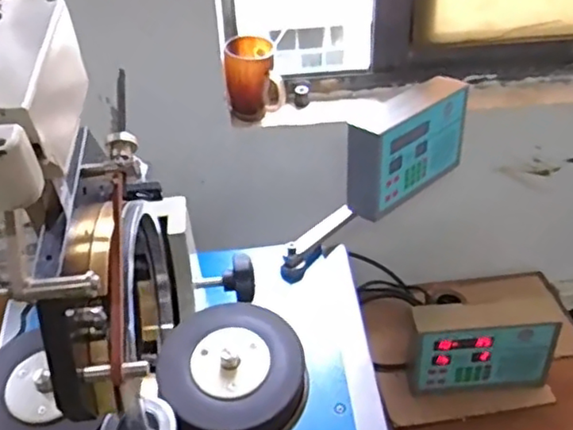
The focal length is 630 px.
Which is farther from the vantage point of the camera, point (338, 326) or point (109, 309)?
point (338, 326)

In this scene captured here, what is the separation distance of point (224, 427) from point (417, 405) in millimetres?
573

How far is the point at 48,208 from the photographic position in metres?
0.487

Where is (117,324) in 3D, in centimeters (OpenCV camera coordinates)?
(-13.2, 8.5, 49.7)

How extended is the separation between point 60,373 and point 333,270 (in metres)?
0.536

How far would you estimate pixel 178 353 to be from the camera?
22.90 inches

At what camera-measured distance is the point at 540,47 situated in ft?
3.509

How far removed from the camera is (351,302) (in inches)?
35.91

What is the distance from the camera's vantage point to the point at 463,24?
1056 millimetres

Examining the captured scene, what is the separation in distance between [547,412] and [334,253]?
42.8 cm

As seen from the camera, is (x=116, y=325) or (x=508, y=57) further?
(x=508, y=57)

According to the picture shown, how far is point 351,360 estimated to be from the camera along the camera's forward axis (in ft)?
2.689

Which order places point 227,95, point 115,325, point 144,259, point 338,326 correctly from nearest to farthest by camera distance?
point 115,325 → point 144,259 → point 338,326 → point 227,95

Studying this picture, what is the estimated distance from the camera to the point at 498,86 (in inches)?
42.29

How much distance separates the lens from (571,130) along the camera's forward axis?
1064mm

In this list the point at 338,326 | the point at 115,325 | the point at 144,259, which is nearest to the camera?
the point at 115,325

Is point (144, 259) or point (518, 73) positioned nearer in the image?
point (144, 259)

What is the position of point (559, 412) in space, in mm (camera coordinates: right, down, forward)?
(434, 313, 999)

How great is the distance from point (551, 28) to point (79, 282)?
98.3 cm

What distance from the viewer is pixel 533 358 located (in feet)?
3.283

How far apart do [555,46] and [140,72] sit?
692 mm

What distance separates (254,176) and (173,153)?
132 mm

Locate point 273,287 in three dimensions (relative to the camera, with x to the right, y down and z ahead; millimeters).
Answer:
(-19, 104, 909)
